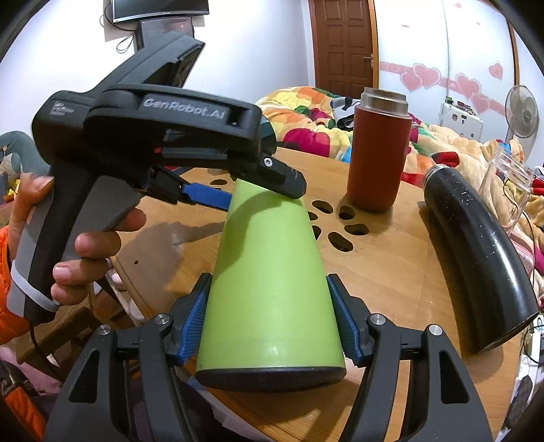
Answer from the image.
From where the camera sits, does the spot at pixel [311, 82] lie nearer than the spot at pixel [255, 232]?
no
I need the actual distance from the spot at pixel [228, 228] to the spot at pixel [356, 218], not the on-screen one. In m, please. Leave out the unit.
0.144
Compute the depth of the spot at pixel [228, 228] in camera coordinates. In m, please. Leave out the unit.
0.121
